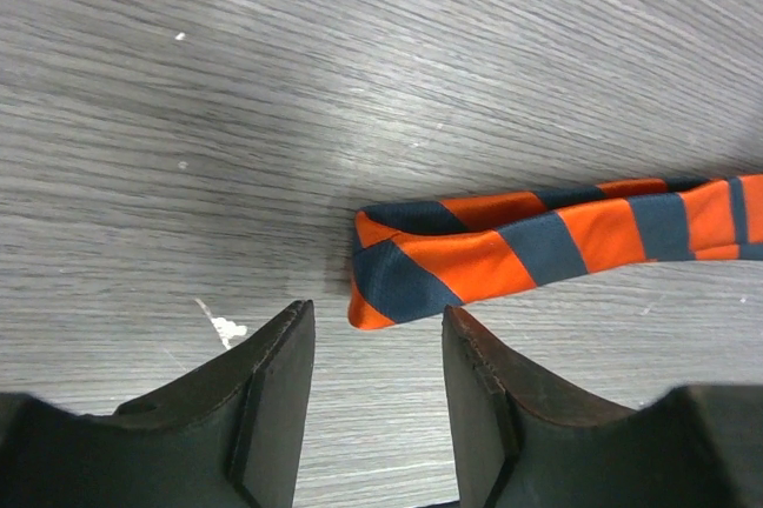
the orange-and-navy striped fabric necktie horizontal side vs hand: Right.
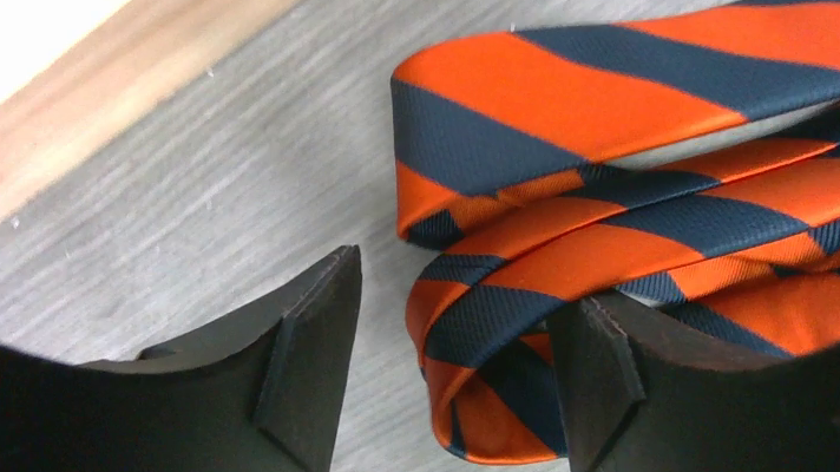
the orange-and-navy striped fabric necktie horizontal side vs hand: Right.
